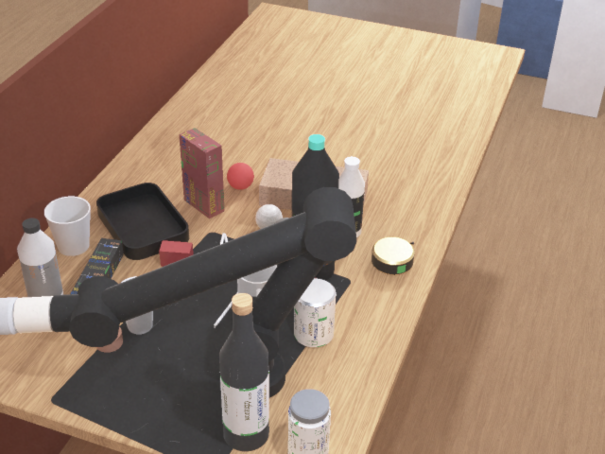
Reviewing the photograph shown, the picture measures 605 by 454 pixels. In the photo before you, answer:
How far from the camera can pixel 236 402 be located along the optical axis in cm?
145.2

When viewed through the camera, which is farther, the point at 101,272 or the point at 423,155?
the point at 423,155

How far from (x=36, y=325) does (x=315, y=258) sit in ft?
1.53

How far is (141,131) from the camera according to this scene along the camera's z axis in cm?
226.9

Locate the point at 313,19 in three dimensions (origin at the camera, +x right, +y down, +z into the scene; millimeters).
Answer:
(32, -613, 2762)

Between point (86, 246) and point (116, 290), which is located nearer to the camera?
point (116, 290)

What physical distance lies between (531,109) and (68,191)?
220.6 cm

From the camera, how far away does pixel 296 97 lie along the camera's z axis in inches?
94.78

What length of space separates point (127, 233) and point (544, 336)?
1365mm

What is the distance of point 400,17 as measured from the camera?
3.35 metres

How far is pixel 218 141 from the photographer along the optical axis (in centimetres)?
224.2

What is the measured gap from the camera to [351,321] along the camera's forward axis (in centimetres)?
176.8

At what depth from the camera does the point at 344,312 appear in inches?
70.31

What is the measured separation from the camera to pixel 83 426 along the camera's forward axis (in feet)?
5.12

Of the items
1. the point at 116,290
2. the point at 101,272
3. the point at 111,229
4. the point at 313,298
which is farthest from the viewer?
the point at 111,229

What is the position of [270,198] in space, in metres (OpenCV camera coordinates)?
(-0.069, -0.062, 2.025)

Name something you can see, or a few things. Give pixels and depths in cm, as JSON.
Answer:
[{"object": "can", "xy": [392, 255], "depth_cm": 186.6}]

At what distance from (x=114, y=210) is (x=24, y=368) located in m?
0.47
